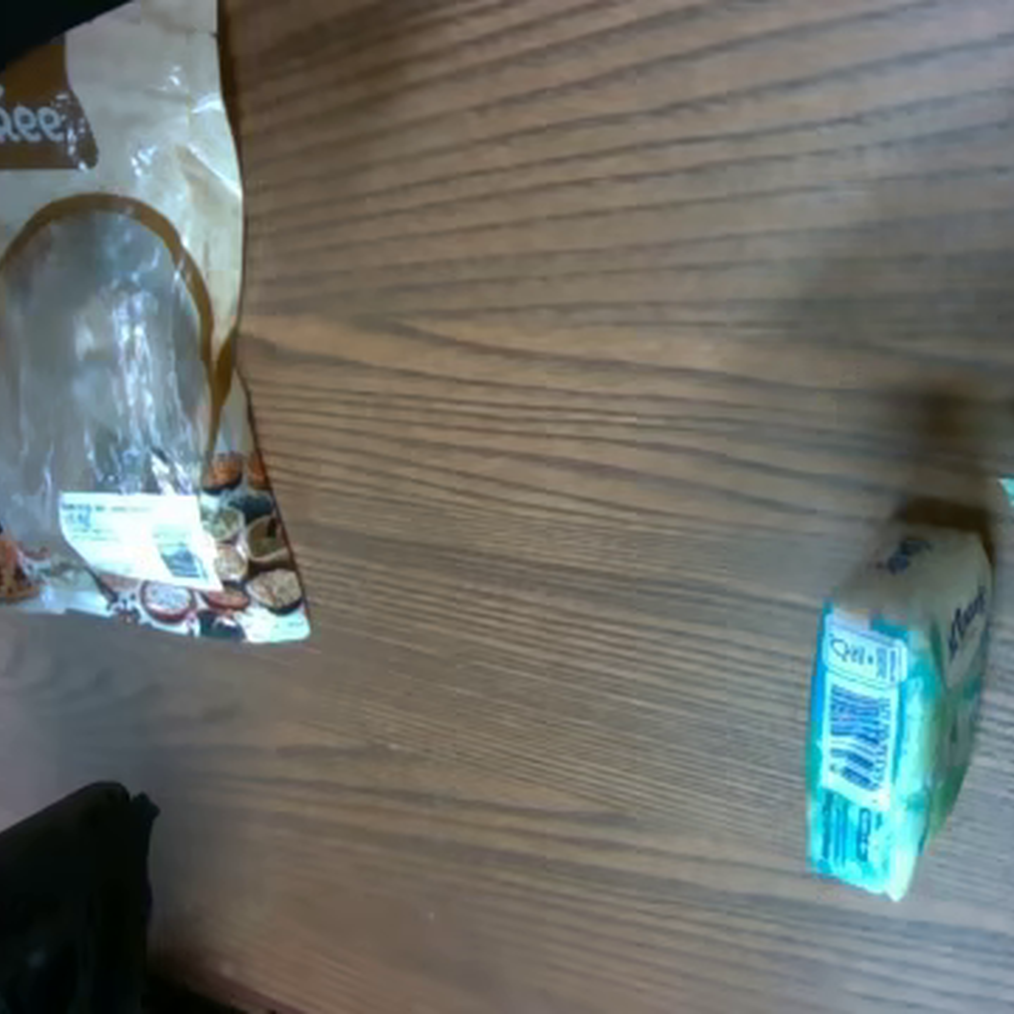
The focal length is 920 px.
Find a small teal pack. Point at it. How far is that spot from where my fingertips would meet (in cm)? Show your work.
Where the fingertips would meet: pixel (627, 838), depth ≈ 9.5 cm
Small teal pack: pixel (902, 629), depth ≈ 18.1 cm
Ahead = object depth - fingertip depth = 18.1 - 9.5 = 8.6 cm
Right of the fingertips ≈ 5.5 cm
Down from the fingertips ≈ -1.0 cm
Total distance = √(ahead² + right² + down²) = √(8.6² + 5.5² + (-1.0)²) = 10.3 cm
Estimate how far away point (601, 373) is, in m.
0.248
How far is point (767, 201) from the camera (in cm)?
21.3
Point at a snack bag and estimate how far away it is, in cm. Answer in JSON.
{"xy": [46, 181], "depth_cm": 27.8}
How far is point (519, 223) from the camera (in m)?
0.242
